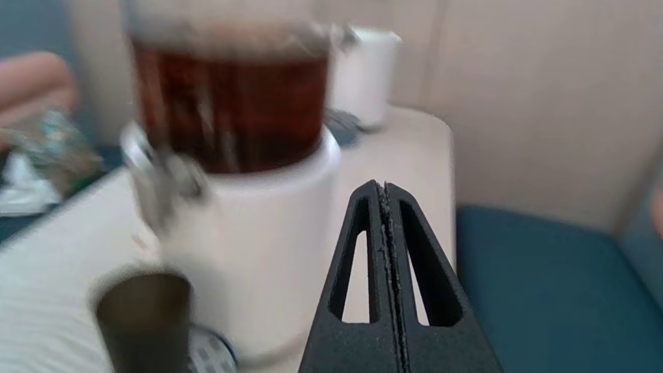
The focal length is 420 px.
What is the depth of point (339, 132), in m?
1.017
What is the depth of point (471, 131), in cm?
132.3
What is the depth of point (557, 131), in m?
1.255
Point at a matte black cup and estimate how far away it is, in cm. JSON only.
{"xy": [142, 306], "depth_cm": 35.8}
